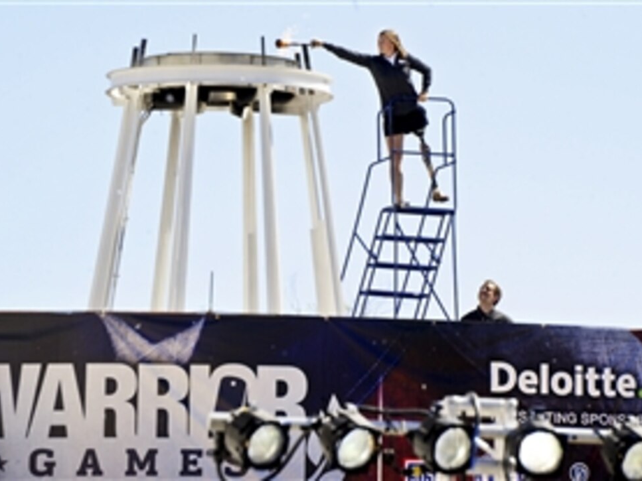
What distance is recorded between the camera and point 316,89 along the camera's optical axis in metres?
25.1

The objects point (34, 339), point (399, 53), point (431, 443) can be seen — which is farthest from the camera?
point (399, 53)

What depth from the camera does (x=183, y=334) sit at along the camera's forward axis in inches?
799

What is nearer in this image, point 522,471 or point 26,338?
point 522,471

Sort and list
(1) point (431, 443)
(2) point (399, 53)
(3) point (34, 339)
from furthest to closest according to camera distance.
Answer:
(2) point (399, 53) → (3) point (34, 339) → (1) point (431, 443)

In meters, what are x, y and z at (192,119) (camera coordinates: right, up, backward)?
(-1.44, 1.35, -24.14)

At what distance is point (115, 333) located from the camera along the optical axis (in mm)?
20193

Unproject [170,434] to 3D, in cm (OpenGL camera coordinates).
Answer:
(-140, -180, -2007)

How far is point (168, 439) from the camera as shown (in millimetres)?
20051

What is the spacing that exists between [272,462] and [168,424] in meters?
6.81

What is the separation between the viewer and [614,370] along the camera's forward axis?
2140 cm

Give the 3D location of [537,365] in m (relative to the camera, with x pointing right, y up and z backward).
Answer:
(2.12, -1.23, -21.17)

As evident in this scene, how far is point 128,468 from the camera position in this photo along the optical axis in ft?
65.4

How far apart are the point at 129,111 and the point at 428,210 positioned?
3.77 metres

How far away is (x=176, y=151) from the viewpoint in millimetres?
25786

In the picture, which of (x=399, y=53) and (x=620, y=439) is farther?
(x=399, y=53)

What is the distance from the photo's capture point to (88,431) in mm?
19959

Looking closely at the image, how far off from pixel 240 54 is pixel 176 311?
3.26 meters

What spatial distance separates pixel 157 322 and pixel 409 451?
8.88 ft

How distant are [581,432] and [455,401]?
2.84 feet

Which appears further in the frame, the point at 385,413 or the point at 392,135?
the point at 392,135

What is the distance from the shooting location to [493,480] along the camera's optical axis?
19699 millimetres

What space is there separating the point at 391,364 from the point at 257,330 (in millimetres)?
1357
